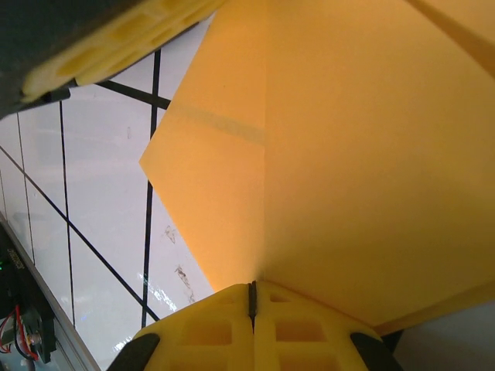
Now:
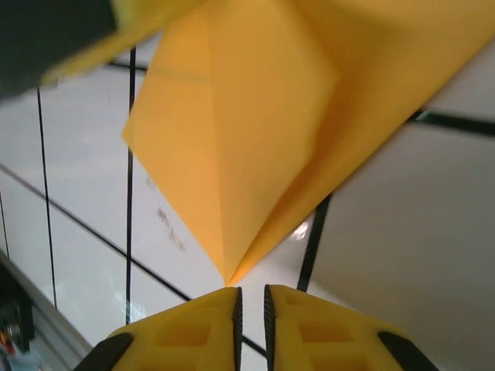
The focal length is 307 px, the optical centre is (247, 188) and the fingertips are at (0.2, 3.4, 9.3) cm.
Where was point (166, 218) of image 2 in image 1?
[186, 279]
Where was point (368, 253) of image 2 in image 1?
out of view
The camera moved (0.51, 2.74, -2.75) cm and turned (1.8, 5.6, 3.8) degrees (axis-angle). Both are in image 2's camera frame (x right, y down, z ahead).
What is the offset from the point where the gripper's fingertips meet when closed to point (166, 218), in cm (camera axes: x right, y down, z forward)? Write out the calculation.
Match in image 1: (186, 279)
Lens distortion: small
Corrected for the turn = (186, 279) rotated by (-1.8, -5.6, -3.8) degrees = (160, 297)
Disparity in y = 297 − 218 = 79 px
Pixels from centre = 297 − 188 = 109 px
Depth = (focal length × move down − pixels from centre × move ahead) ÷ disparity = (307 × 2.74 − 109 × (-2.75)) ÷ 79 = (841.18 − (-299.75)) ÷ 79 = 1140.93 ÷ 79 = 14.4 cm
Right of the camera = (x − centre x) × depth ÷ focal length = (166 − 247) × 14.4 ÷ 307 = -3.8 cm
Down from the camera = (y − centre y) × depth ÷ focal length = (218 − 188) × 14.4 ÷ 307 = 1.4 cm
From the fingertips = (right, down, depth) − fingertips = (-3.8, 1.4, 14.4) − (0.2, 3.4, 9.3) = (-4.0, -2.0, 5.1) cm
Would the fingertips close on that exact spot? no
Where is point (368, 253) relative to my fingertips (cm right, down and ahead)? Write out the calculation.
Match in image 1: out of view, so can't triangulate
Depth ≈ 9.1 cm
Right of the camera = (x − centre x) × depth ÷ focal length = (368 − 247) × 9.1 ÷ 307 = 3.6 cm
Down from the camera = (y − centre y) × depth ÷ focal length = (253 − 188) × 9.1 ÷ 307 = 1.9 cm
From the fingertips = (right, down, depth) − fingertips = (3.6, 1.9, 9.1) − (0.2, 3.4, 9.3) = (3.4, -1.5, -0.2) cm
Would the fingertips close on that exact spot? maybe
